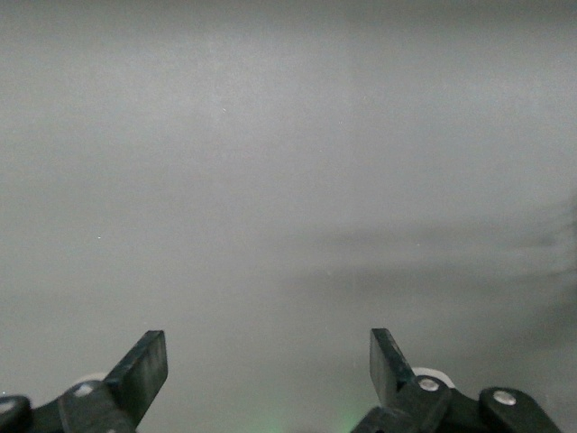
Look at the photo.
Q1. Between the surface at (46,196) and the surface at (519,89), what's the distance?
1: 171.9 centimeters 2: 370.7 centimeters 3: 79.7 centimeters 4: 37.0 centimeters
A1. 3: 79.7 centimeters

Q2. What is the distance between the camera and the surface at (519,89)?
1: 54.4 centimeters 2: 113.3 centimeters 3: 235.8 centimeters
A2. 1: 54.4 centimeters

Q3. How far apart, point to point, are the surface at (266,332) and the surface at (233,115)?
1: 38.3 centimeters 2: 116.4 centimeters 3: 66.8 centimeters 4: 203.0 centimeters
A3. 1: 38.3 centimeters

